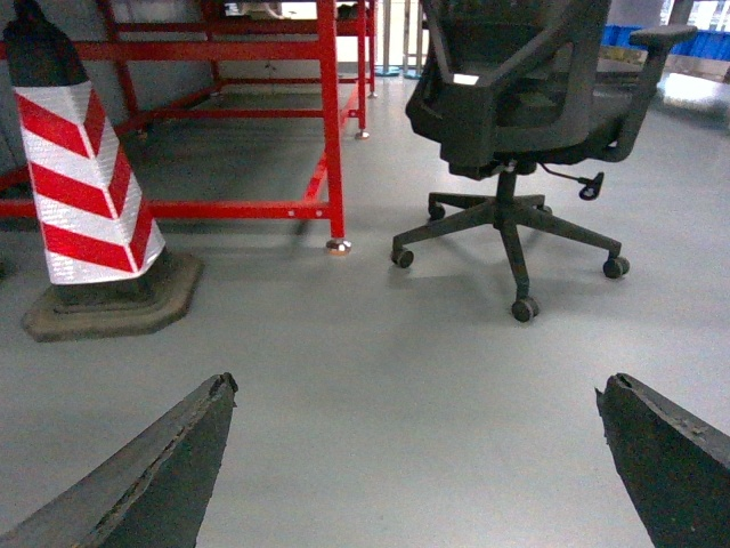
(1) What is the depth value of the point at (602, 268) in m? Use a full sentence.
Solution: Judging by eye, the point at (602, 268) is 1.300 meters from the camera.
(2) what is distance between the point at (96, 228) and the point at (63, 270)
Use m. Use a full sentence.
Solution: The point at (63, 270) lies at a distance from the point at (96, 228) of about 0.130 meters.
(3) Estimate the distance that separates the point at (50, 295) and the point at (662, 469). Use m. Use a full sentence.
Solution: The segment joining the point at (50, 295) and the point at (662, 469) has a length of 1.349 meters.
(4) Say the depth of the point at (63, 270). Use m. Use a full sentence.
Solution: The z-distance from the camera to the point at (63, 270) is 1.033 meters.
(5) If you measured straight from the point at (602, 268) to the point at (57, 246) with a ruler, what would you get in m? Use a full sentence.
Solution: The distance of the point at (602, 268) from the point at (57, 246) is about 1.385 meters.
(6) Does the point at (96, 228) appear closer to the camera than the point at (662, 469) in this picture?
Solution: no
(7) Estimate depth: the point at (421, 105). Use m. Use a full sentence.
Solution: In camera coordinates, the point at (421, 105) has a depth of 1.136 meters.
